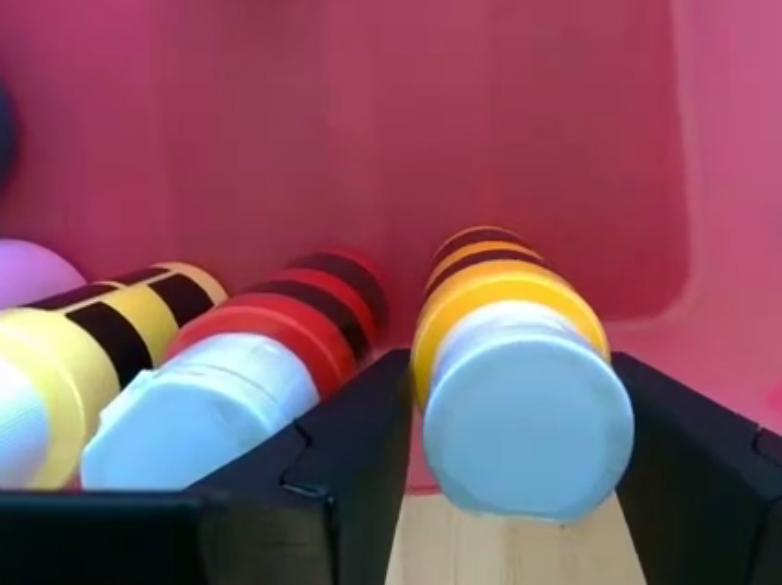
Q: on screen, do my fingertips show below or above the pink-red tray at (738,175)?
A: In the photo, the fingertips are below the pink-red tray at (738,175).
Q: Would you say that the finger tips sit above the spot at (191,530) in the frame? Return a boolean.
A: True.
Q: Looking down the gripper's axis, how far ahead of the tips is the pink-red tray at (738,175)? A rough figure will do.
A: I'd say 7 cm.
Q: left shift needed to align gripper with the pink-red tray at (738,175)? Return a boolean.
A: False
